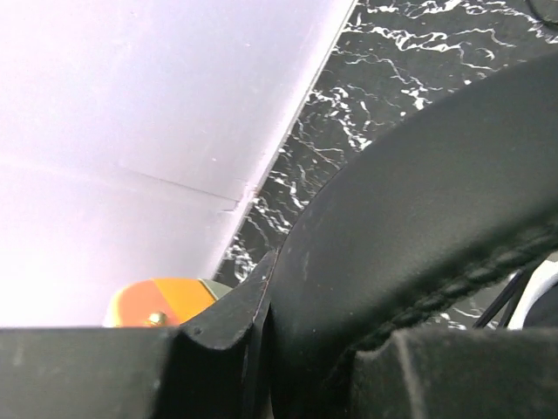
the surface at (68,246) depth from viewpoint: 61 centimeters
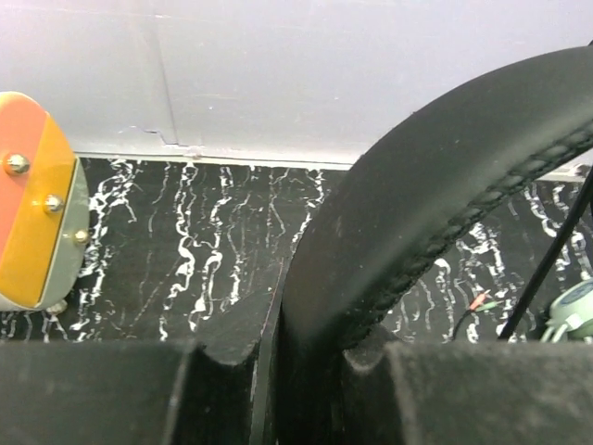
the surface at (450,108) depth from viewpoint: 8 centimeters
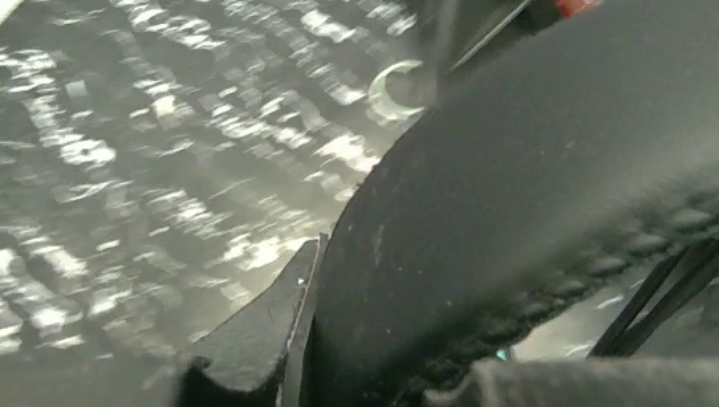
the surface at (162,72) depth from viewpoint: 59 centimeters
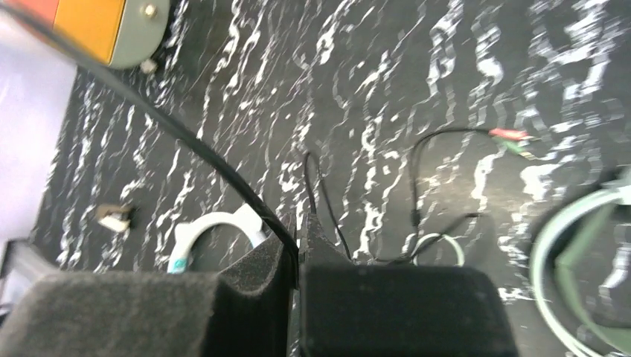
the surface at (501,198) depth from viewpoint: 36 centimeters
